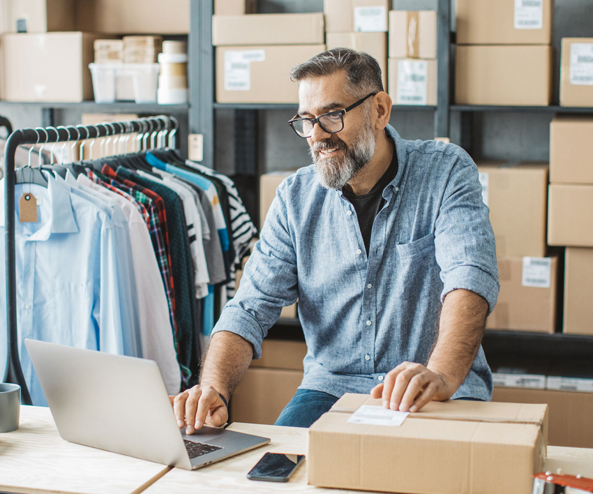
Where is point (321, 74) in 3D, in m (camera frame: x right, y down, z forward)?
(0.06, -0.39, 1.62)

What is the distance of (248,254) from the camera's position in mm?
2820

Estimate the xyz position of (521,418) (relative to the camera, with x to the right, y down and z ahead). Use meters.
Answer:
(0.34, 0.26, 1.09)

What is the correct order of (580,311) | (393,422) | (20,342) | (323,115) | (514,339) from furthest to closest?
1. (514,339)
2. (580,311)
3. (20,342)
4. (323,115)
5. (393,422)

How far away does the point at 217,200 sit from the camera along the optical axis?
2.60 meters

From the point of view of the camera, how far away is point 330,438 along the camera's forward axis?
103 cm

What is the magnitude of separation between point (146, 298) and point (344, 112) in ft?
2.89

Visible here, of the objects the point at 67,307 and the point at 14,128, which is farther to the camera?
the point at 14,128

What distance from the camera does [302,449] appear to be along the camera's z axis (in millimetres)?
1206

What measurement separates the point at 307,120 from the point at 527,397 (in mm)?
1550

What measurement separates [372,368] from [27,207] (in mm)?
1017

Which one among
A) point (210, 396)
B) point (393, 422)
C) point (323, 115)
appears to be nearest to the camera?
point (393, 422)

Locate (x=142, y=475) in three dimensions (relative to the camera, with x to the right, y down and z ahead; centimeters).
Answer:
(-23, 35, 108)

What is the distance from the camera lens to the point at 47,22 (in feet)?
9.68

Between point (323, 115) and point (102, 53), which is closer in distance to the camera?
point (323, 115)

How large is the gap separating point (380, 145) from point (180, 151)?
61.5 inches

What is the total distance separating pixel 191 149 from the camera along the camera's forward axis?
2.91 m

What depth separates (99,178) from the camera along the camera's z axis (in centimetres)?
221

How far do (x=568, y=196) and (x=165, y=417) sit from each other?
1834mm

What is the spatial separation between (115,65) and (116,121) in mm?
405

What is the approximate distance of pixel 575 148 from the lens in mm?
2424

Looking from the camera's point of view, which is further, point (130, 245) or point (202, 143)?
point (202, 143)

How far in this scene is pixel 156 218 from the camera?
224cm
